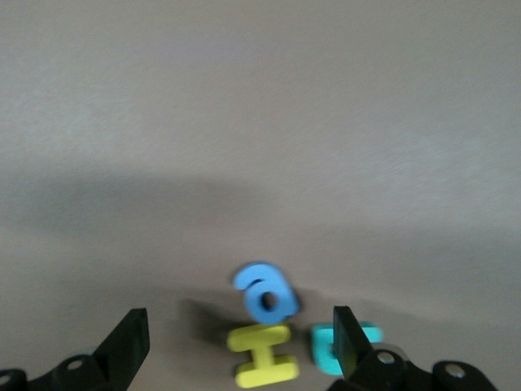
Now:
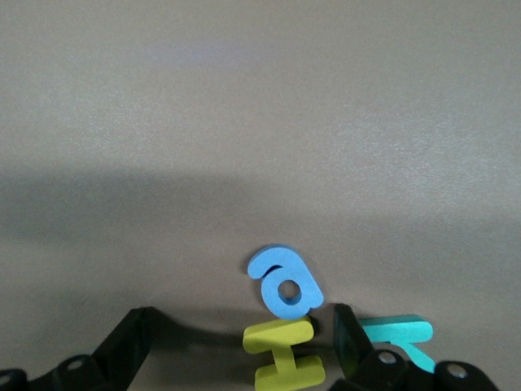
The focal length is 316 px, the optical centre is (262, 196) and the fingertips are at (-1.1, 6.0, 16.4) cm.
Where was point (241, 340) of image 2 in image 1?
[227, 340]
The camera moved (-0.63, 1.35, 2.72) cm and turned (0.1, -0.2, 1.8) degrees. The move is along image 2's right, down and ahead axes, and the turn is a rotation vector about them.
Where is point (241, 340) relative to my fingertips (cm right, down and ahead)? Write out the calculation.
In image 1: (227, 340)
Lens distortion: small
Corrected for the turn = (227, 340) rotated by (-0.1, 0.2, -1.8) degrees = (233, 342)
Disparity in x = 233 - 241 = -8 px, too small to triangulate
Depth by eye ≈ 14.8 cm
Right of the camera = (x - centre x) * depth / focal length = (241 - 262) * 14.8 / 316 = -1.0 cm
Down from the camera = (y - centre y) * depth / focal length = (340 - 196) * 14.8 / 316 = 6.7 cm
Offset = (right, down, depth) - fingertips = (-1.0, 6.7, 14.8) - (-1.1, 6.0, 16.4) = (0.1, 0.7, -1.6) cm
Is that point where the fingertips would close? yes
